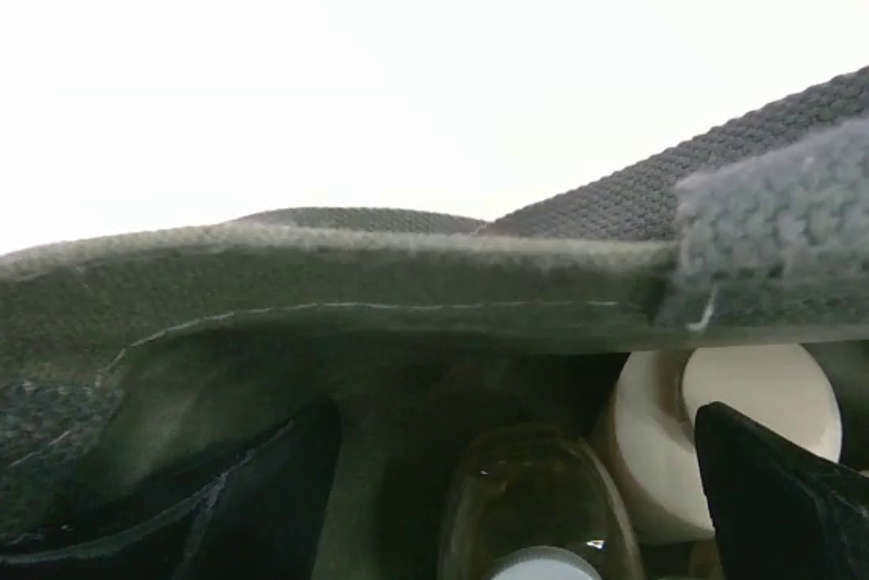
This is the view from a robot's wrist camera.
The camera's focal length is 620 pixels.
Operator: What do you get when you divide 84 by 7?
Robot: Dividing 84 by 7 gives 12.
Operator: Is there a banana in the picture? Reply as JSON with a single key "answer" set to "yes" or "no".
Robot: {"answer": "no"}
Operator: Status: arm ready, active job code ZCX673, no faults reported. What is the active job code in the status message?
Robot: The active job code is ZCX673.
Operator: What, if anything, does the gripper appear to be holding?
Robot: The gripper does not appear to be holding anything.
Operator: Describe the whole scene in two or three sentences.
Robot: The view looks into what appears to be a green fabric bag with grey woven straps, against a bright white background. Inside it are a clear rounded container, a white round-topped item and a small white cap-like piece. Dark gripper fingers come in from the lower left and lower right.
Operator: Checking alignment with the woven strap handle near (853,198): does the arm go left or right?
Robot: Right
